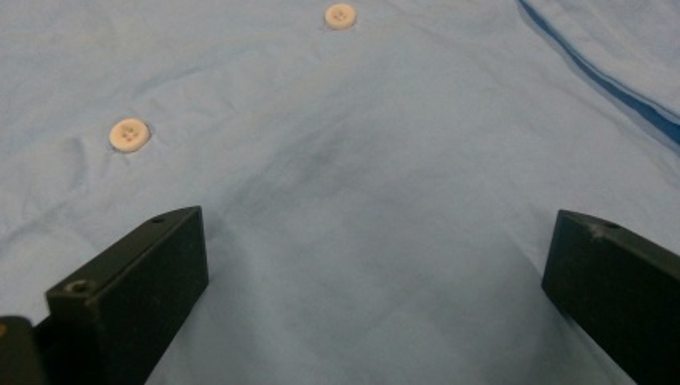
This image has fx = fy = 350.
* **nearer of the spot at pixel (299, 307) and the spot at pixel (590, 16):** the spot at pixel (299, 307)
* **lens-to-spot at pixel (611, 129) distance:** 11.2 cm
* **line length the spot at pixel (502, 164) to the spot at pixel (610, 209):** 3.2 cm
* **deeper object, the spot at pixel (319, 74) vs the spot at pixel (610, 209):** the spot at pixel (319, 74)
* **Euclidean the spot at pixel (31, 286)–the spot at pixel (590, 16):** 20.5 cm
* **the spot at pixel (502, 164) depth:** 10.7 cm
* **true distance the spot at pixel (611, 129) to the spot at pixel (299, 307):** 11.3 cm
